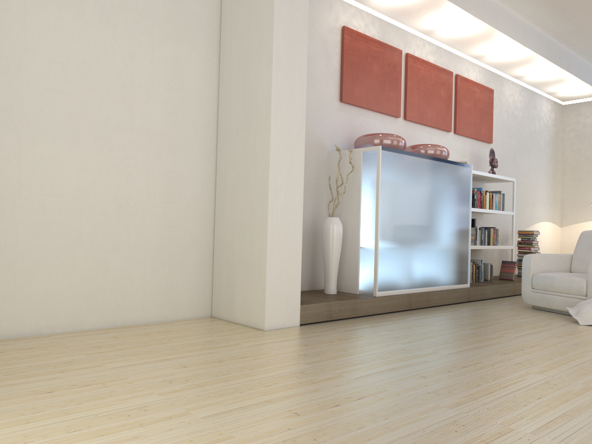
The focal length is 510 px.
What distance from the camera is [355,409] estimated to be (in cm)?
217

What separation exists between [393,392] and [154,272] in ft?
7.37

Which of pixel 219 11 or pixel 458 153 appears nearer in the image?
pixel 219 11

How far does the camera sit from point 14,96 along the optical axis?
332cm

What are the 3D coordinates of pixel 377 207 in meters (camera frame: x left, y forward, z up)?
(-0.75, 4.74, 0.14)

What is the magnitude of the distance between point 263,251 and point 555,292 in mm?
3145

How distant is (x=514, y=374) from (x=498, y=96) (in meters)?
5.88

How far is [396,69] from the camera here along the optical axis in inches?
234

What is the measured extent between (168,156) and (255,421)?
2576 millimetres

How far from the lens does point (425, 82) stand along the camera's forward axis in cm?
634

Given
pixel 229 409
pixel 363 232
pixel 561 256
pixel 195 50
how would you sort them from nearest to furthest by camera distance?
pixel 229 409 → pixel 195 50 → pixel 363 232 → pixel 561 256

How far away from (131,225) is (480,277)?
4520mm

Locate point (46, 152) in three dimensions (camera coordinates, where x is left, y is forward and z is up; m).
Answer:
(1.68, 3.45, 0.47)

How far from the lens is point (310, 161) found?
5080 mm

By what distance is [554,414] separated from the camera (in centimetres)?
217

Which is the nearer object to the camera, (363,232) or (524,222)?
(363,232)

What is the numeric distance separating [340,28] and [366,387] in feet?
13.2

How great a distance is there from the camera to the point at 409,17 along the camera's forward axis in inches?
232

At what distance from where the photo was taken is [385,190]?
15.7ft

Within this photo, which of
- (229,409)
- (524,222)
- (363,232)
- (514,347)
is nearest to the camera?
(229,409)

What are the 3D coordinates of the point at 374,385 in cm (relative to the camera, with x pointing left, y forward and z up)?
(-39, 252, -80)

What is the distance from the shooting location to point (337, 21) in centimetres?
533

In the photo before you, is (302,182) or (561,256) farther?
(561,256)
